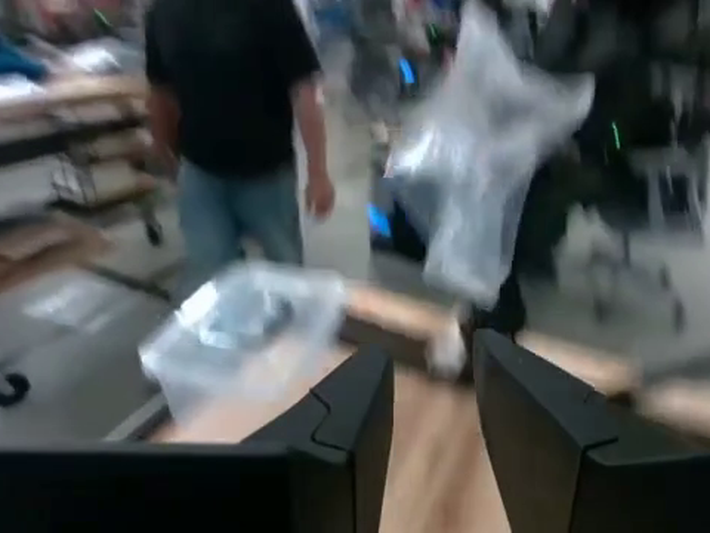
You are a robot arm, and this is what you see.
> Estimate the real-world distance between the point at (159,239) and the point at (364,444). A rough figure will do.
10 ft.
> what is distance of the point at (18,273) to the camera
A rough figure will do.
6 ft.
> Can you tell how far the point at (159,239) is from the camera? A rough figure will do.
9 ft.
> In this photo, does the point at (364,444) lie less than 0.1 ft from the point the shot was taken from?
Nope.
